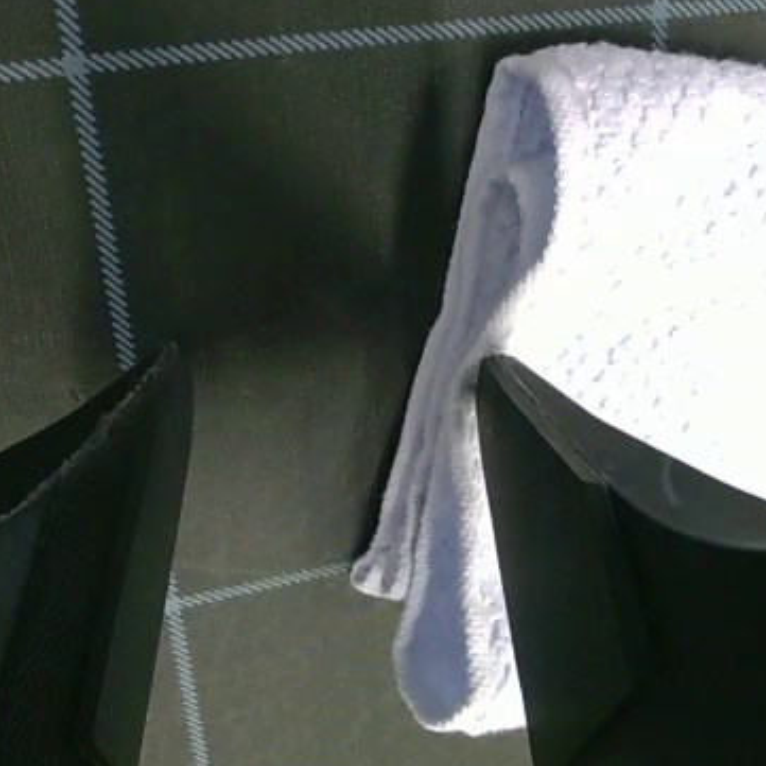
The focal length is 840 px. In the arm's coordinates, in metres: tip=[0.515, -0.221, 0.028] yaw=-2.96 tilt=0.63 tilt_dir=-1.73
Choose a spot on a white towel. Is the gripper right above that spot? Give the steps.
White towel: pixel (762, 264)
Where the gripper would land: (320, 347)
Offset right in the picture ≈ 0.083 m
Offset up in the picture ≈ 0.016 m
Picture right, in the arm's axes = (cos(yaw), sin(yaw)) = (cos(-2.96), sin(-2.96)) = (-0.984, -0.181)
Picture up, in the arm's axes = (-sin(yaw), cos(yaw)) = (0.181, -0.984)
Move = offset right × picture right + offset up × picture up = 0.083 × (-0.984, -0.181) + 0.016 × (0.181, -0.984) = (-0.079, -0.031) m
Target = tip + move = (0.515, -0.221) + (-0.079, -0.031) = (0.436, -0.252) m
Distance to move = √((-0.079)² + (-0.031)²) = 0.085 m
Lined up (within 0.02 m)? 0.085 ≥ 0.02, so no
